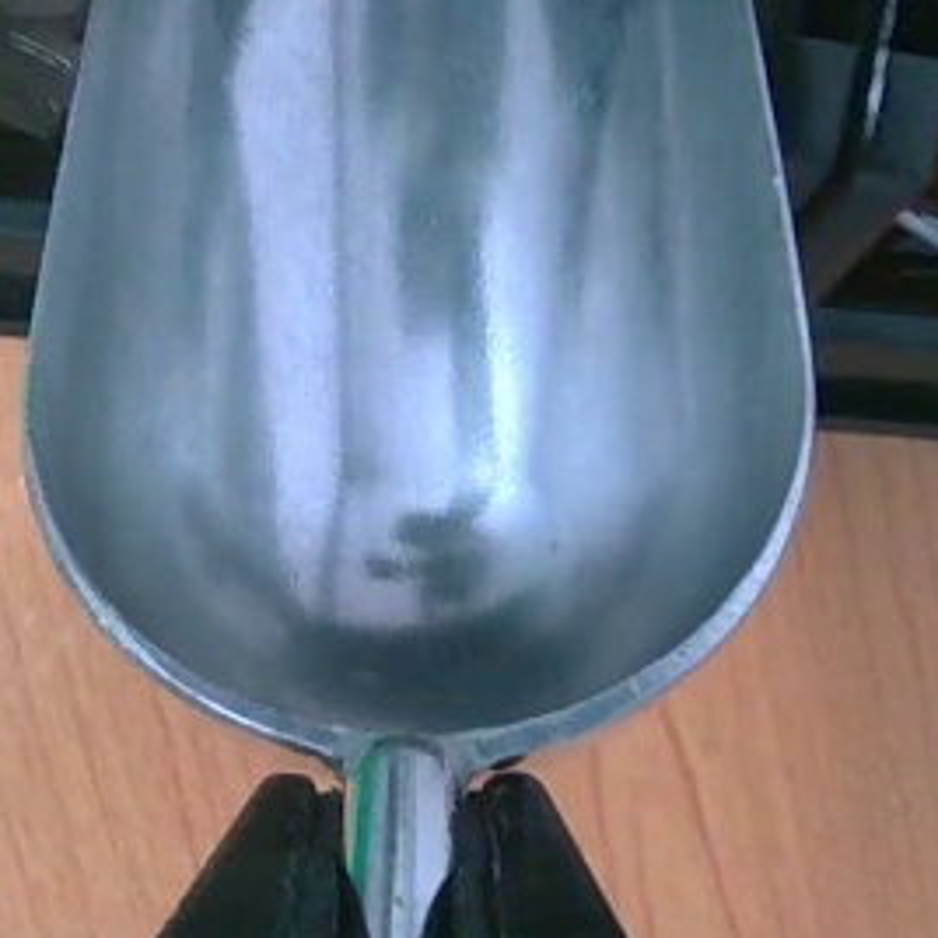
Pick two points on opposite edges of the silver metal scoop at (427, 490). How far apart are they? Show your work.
Actual size ~ 5.2 cm
Edges: (33, 490), (799, 490)
Size in the image = 799 - 33 = 766 px
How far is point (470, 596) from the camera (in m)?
0.101
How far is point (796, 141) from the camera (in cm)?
14.5
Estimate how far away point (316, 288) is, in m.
0.109
